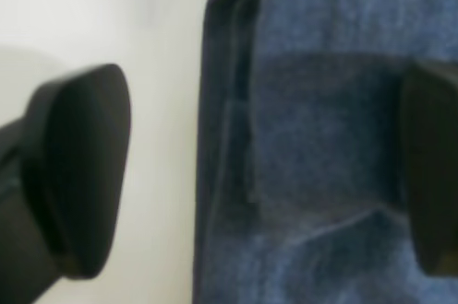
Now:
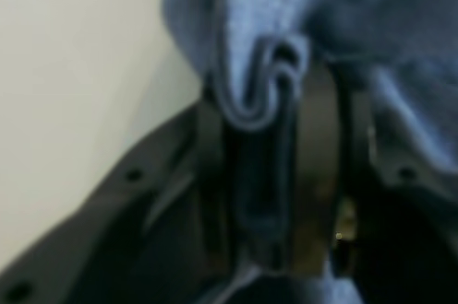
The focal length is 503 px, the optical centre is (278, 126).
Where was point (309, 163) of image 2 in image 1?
moved
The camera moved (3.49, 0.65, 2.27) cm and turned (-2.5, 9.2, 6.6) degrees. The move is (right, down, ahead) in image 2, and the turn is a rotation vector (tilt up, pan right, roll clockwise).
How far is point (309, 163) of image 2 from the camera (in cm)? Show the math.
Match in image 1: it moved, so can't triangulate
Estimated depth ≈ 9.3 cm
